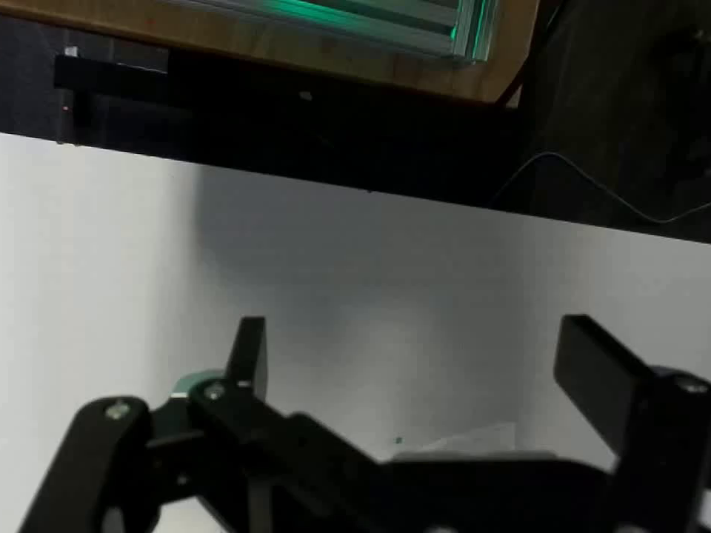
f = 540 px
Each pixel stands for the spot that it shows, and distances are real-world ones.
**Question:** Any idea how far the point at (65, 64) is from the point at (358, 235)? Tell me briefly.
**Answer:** Roughly 64.9 centimeters.

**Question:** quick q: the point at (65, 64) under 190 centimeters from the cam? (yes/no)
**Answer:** yes

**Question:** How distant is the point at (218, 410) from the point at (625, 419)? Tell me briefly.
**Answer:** Roughly 9.3 centimeters in a straight line.

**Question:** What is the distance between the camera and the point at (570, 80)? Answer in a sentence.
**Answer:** It's about 137.9 centimeters away.

